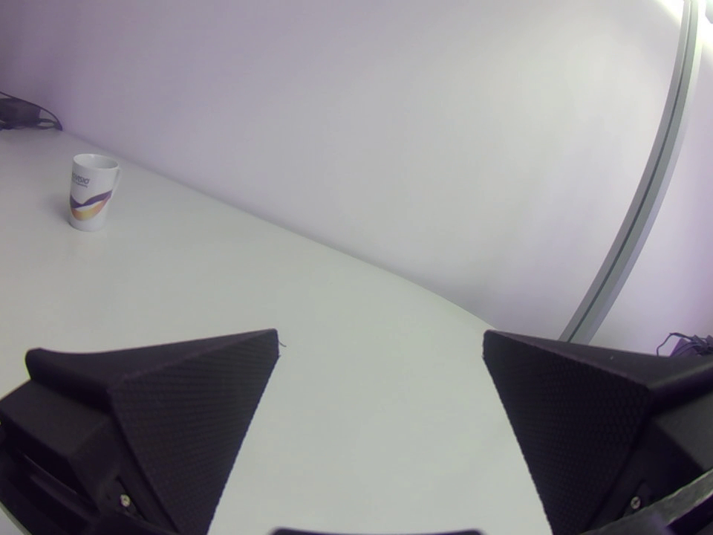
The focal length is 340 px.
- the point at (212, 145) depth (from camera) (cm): 75.1
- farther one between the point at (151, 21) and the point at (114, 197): point at (151, 21)
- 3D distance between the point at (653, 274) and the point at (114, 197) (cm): 148.9
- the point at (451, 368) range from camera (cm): 49.9
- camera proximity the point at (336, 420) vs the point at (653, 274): point at (336, 420)
